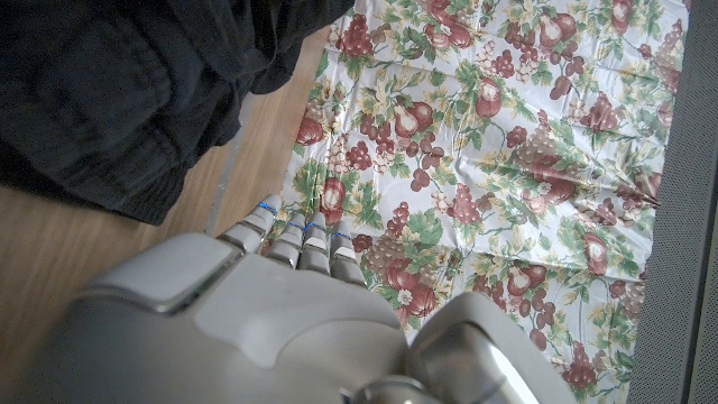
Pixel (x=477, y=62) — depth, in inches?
About 22.8 in.
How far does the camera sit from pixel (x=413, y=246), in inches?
About 20.7 in.
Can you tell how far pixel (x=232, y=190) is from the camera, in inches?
About 11.0 in.
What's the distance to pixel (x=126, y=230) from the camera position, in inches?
About 5.8 in.
